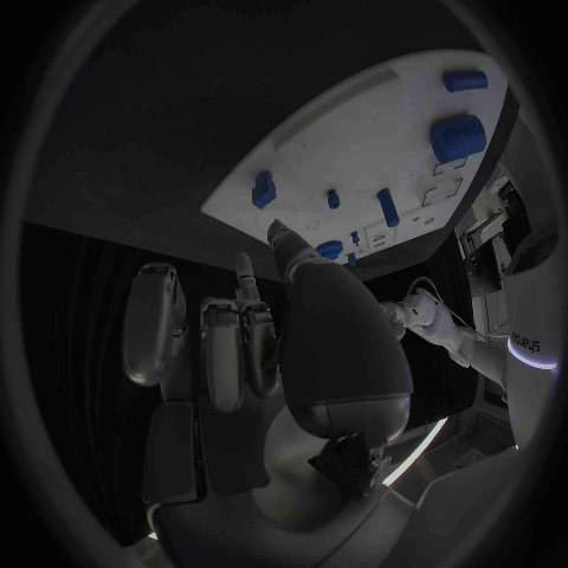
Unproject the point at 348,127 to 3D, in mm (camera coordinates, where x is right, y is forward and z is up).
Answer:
(54, 96, 100)

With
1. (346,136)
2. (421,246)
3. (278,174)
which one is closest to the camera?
(346,136)

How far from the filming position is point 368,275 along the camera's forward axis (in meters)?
0.618

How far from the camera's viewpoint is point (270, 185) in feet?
0.469

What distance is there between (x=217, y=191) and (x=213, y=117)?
71 millimetres

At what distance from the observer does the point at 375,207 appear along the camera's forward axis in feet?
0.630

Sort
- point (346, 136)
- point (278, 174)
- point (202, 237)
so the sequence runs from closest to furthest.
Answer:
point (346, 136), point (278, 174), point (202, 237)

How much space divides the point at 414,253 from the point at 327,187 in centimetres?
52.7

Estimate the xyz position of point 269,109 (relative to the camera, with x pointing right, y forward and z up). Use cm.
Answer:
(-0.9, 9.9, 11.3)

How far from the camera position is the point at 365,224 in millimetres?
259

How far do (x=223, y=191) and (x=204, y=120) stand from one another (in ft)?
0.231

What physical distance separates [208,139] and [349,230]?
0.255 m

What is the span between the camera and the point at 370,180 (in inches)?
5.84

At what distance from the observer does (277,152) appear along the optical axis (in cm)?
11.5

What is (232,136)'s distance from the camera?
4.51 inches

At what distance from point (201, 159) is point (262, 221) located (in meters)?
0.113

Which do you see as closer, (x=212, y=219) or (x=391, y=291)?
(x=212, y=219)

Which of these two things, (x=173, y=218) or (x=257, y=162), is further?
(x=173, y=218)

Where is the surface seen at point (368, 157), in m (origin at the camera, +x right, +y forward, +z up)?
(0.086, 0.122, 0.098)

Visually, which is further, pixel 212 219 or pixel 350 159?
pixel 212 219

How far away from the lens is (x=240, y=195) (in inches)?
6.79

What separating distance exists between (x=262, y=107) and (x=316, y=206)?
114 mm

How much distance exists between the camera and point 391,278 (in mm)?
1048
